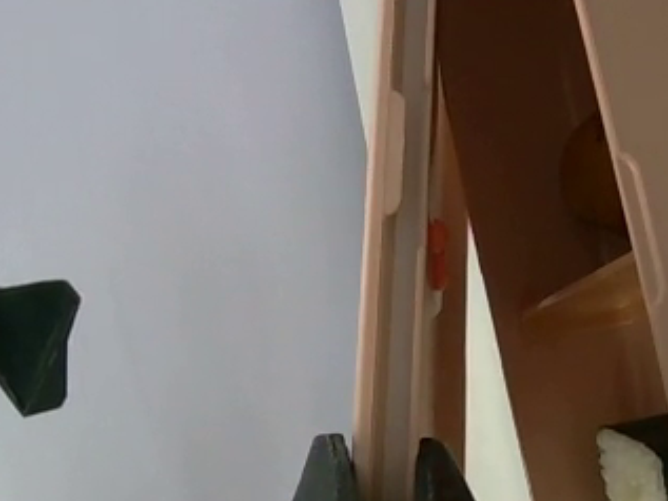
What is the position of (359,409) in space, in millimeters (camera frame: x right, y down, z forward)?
(4, 25, 130)

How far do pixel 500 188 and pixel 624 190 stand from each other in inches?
4.01

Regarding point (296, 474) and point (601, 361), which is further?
point (296, 474)

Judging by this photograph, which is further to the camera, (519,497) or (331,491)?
(519,497)

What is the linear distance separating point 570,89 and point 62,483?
65.8 cm

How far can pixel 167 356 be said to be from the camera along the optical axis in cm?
76.5

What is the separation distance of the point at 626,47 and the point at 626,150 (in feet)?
0.063

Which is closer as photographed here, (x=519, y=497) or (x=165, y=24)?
(x=519, y=497)

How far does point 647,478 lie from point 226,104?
649 mm

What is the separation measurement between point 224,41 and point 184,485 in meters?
0.408

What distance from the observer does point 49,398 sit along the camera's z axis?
0.387 metres

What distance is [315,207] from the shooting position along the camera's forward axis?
0.779m

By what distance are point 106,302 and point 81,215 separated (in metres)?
0.080

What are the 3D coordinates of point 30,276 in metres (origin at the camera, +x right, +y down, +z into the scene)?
(-0.270, 0.025, 0.762)

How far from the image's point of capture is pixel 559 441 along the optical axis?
0.220 meters

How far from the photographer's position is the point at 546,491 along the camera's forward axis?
21.6cm

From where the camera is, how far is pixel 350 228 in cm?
77.9

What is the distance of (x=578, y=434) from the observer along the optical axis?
220 millimetres

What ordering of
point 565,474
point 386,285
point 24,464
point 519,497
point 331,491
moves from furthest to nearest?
point 24,464 > point 519,497 > point 565,474 > point 386,285 > point 331,491

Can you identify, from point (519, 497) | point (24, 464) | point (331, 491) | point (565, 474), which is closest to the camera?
point (331, 491)

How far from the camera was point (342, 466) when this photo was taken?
12.4 centimetres

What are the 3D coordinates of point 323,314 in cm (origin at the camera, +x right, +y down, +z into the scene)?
(-0.9, 6.1, 77.4)

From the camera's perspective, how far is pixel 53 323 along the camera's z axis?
14.41 inches
